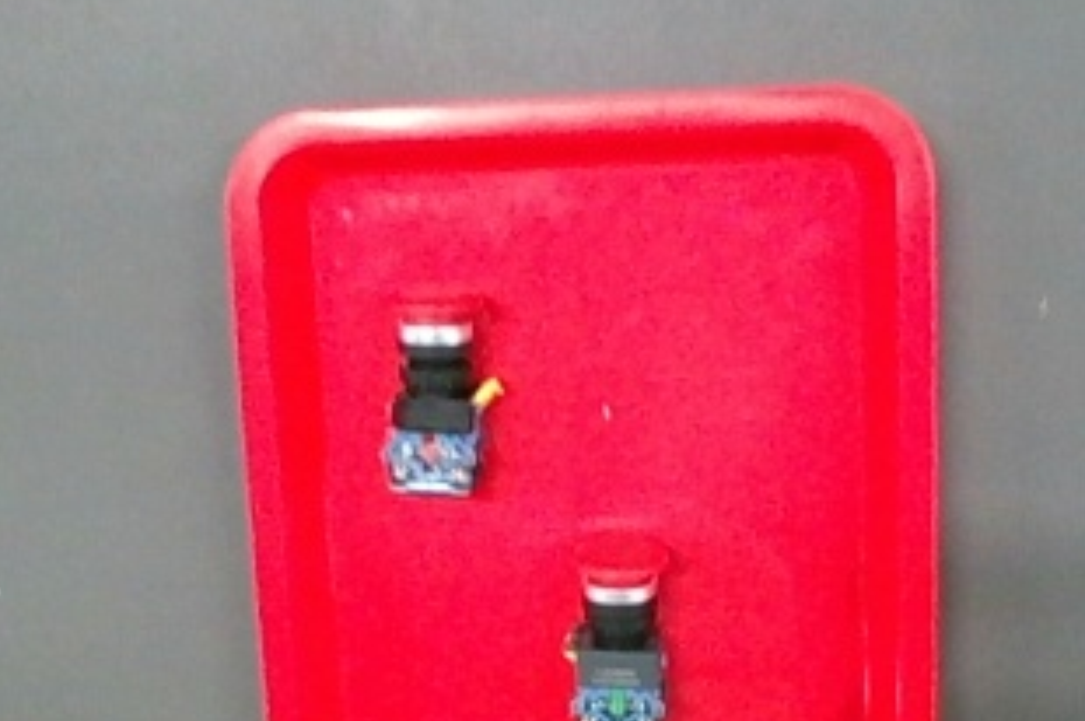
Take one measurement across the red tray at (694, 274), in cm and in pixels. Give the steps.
Physical size ≈ 26.6 cm
Edges: (253, 514), (936, 514)
Size in the image = 936 - 253 = 683 px
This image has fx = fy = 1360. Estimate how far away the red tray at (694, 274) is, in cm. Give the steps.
Depth = focal length · physical size / size in the image = 1360 · 26.6 / 683 = 53.0 cm
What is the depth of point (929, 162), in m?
0.49
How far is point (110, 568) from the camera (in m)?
0.57
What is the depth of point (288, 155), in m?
0.52
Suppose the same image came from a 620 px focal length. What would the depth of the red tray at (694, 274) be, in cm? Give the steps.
Depth = focal length · physical size / size in the image = 620 · 26.6 / 683 = 24.1 cm
